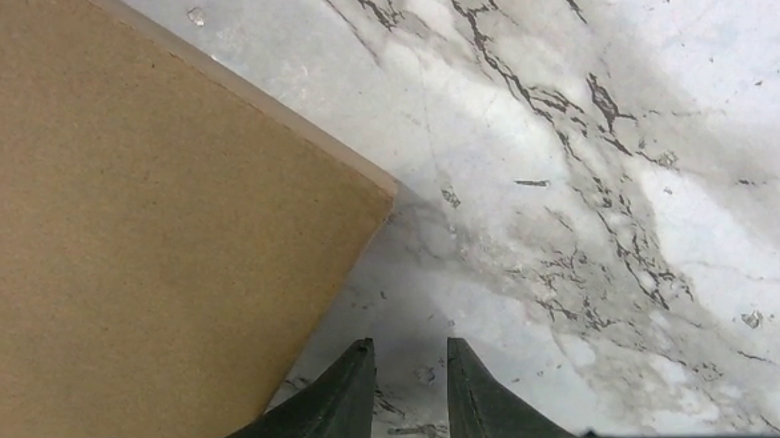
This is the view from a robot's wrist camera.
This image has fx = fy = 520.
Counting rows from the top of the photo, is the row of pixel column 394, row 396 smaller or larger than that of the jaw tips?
Larger.
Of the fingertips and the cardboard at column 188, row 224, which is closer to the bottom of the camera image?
The fingertips.
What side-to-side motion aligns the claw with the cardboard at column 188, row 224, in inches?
2.0 in to the left.
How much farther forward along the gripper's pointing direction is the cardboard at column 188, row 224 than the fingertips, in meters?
0.008 m.
